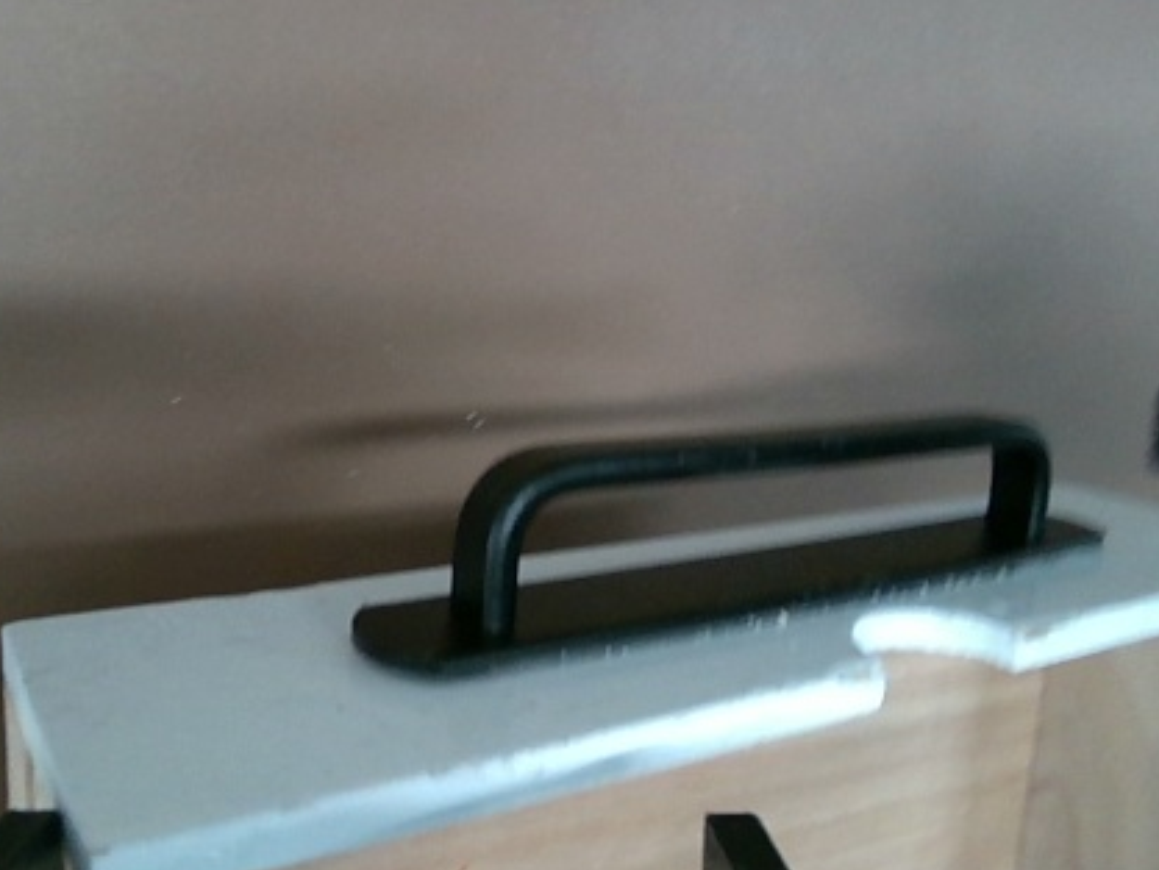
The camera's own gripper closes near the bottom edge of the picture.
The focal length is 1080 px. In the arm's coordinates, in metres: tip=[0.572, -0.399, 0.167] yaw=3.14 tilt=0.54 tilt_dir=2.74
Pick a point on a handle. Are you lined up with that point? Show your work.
Handle: at (523, 482)
Spot straight below the gripper: (388, 833)
Offset right in the picture: about 0.050 m
Offset up in the picture: about 0.036 m
Picture right, in the arm's axes = (cos(yaw), sin(yaw)) = (cos(3.14), sin(3.14)) = (-1.000, 0.002)
Picture up, in the arm's axes = (-sin(yaw), cos(yaw)) = (-0.002, -1.000)
Move = offset right * picture right + offset up * picture up = 0.050 * (-1.000, 0.002) + 0.036 * (-0.002, -1.000) = (-0.050, -0.036) m
Goal = tip + move = (0.572, -0.399) + (-0.050, -0.036) = (0.522, -0.435) m
Length of the move = sqrt((-0.050)^2 + (-0.036)^2) = 0.062 m
Lined up (within 0.02 m)? 0.062 >= 0.02, so no
